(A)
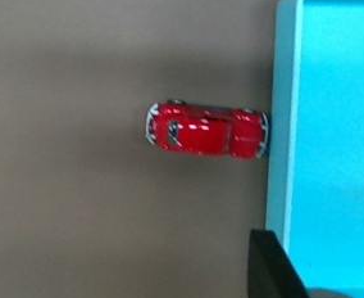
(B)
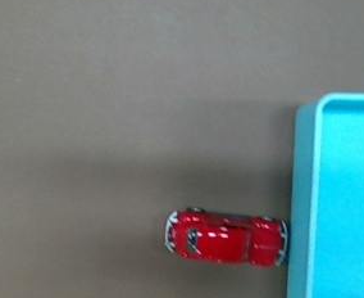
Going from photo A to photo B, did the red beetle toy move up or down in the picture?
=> down
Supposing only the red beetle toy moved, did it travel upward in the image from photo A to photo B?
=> no
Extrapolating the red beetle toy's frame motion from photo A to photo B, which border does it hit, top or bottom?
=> bottom
